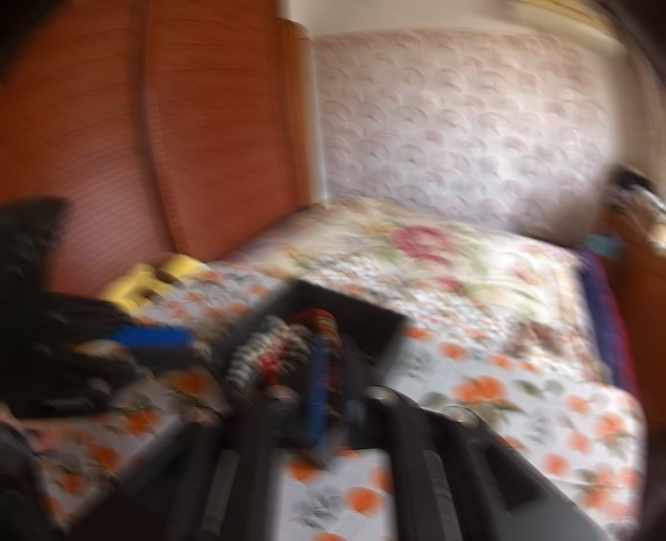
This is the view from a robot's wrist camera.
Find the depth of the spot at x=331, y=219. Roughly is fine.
46 inches
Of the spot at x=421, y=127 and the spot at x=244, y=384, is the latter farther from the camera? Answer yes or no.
no
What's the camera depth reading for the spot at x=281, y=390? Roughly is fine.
3 inches
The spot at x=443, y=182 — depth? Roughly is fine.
67 inches
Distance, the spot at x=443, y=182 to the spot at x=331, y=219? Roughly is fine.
43 inches
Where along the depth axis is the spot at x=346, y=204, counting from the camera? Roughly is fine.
52 inches
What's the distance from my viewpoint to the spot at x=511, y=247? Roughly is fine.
36 inches
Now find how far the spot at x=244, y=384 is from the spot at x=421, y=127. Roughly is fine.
78 inches
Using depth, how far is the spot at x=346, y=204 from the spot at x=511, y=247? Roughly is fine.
34 inches
